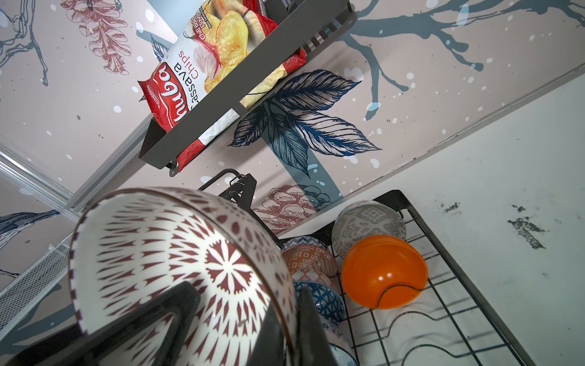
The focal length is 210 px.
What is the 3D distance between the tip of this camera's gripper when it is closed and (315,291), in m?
0.225

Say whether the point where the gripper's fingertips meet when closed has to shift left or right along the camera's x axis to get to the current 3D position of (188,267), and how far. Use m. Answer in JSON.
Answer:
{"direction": "left", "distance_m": 0.065}

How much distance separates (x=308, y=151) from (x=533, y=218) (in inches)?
15.55

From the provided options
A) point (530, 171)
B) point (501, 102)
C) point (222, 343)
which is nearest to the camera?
point (222, 343)

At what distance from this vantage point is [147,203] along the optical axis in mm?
97

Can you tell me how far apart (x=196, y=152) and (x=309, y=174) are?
29.4cm

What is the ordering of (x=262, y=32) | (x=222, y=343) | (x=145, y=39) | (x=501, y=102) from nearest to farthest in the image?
(x=222, y=343) → (x=262, y=32) → (x=145, y=39) → (x=501, y=102)

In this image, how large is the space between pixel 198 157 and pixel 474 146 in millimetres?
625

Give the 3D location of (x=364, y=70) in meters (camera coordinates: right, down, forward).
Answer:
(0.154, -0.216, 0.431)

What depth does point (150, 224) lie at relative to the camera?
11.1 centimetres

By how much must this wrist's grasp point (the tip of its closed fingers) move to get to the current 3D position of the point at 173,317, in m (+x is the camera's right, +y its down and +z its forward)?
(-0.068, 0.025, 0.026)

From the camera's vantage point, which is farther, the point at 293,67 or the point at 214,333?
the point at 293,67

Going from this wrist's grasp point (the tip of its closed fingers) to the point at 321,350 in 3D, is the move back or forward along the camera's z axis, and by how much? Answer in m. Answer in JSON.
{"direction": "back", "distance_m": 0.034}

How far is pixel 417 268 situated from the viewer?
0.272 m

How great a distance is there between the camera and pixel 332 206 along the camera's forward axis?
577mm

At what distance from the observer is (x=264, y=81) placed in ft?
0.967

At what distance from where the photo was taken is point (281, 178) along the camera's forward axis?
0.566 metres

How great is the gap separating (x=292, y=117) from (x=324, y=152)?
0.377ft

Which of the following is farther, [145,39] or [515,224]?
[145,39]

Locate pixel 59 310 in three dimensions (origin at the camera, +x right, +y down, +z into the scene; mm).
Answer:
(-555, 293, 491)

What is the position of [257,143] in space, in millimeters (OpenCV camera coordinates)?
(-86, -86, 520)

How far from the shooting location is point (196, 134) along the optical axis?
1.093ft

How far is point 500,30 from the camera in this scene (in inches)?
15.14

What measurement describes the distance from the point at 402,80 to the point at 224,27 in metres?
0.361

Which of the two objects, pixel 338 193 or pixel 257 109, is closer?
pixel 257 109

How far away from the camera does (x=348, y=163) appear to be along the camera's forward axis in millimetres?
535

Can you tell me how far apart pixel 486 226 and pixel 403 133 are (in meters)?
0.252
